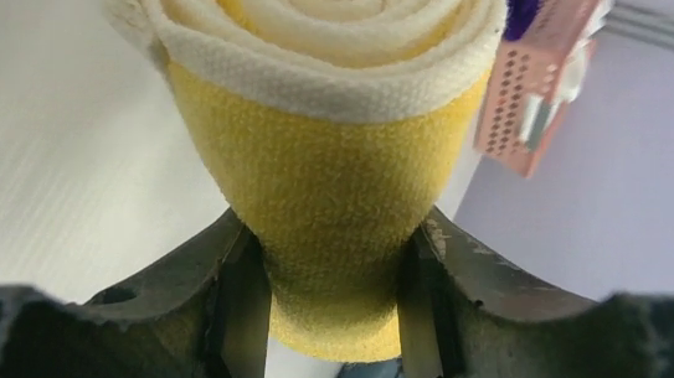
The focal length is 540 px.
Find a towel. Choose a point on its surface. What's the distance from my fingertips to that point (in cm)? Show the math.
Where the fingertips would meet: at (334, 188), depth ~ 14.9 cm
Towel: at (319, 47), depth ~ 8.0 cm
Forward = object depth - fingertip depth = 8.0 - 14.9 = -6.9 cm
Right of the fingertips ~ -0.1 cm
Down from the fingertips ~ -2.9 cm
Total distance = sqrt(forward**2 + right**2 + down**2) = sqrt((-6.9)**2 + (-0.1)**2 + (-2.9)**2) = 7.5 cm
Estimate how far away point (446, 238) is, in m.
0.097
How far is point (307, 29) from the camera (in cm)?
8.0
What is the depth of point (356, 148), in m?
0.080
